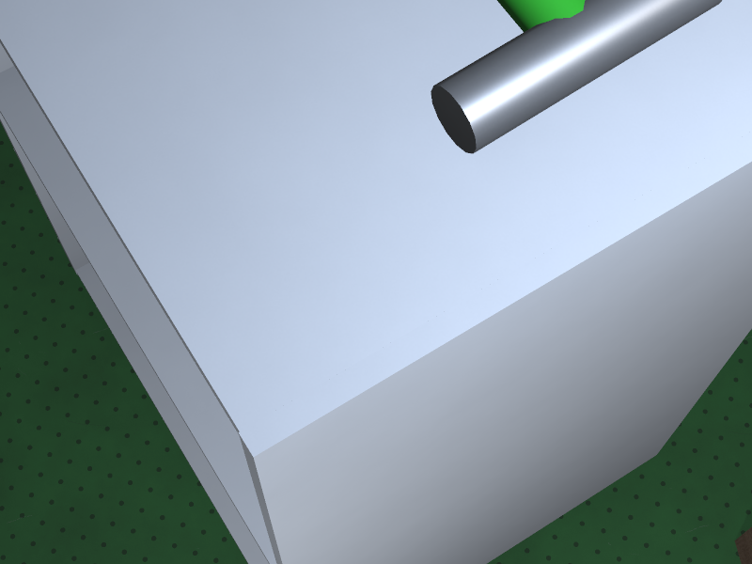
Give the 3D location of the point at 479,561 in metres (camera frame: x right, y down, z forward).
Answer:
(0.074, 0.201, 0.976)

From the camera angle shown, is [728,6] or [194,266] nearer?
[194,266]

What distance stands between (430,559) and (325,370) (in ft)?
1.359

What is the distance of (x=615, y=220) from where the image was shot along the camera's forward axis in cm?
46.7

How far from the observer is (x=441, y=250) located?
0.463 m

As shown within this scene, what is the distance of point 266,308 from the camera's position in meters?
0.454

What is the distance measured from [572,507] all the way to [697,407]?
0.429 ft

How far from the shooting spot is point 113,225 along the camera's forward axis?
46.7 centimetres

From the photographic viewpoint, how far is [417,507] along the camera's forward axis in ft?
2.181

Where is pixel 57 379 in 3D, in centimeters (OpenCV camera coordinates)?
(-24.8, 7.6, 106.0)

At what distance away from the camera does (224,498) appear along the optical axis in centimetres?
101.6

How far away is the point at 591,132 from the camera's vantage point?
18.94 inches

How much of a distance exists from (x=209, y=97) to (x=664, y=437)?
1.934ft

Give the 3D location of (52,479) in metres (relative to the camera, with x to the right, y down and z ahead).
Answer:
(-0.245, 0.150, 1.030)

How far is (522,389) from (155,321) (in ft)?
0.862

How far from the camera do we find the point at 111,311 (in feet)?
3.518

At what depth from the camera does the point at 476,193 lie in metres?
0.471

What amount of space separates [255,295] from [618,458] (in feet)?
1.744

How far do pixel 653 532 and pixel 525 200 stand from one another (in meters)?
0.610

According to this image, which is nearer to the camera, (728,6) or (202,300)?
(202,300)

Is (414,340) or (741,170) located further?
(741,170)
